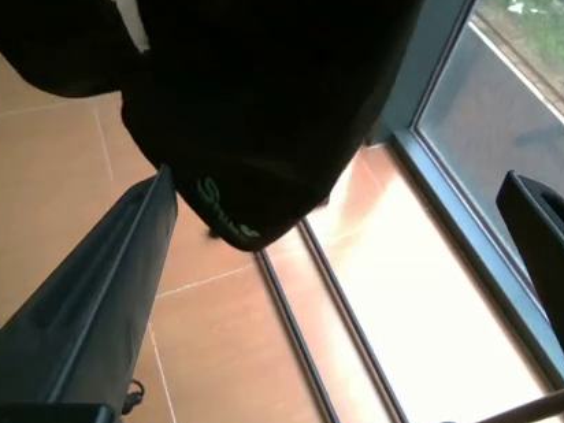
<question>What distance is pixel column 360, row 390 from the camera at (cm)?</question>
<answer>111.6 centimeters</answer>
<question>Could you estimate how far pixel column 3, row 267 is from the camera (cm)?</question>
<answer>124.3 centimeters</answer>
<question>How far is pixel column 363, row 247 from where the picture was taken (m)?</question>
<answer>1.362 meters</answer>
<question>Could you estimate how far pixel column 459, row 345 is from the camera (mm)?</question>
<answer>1204 millimeters</answer>
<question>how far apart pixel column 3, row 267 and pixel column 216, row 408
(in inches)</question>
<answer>27.8 inches</answer>
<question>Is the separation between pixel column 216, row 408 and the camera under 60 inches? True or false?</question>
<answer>True</answer>
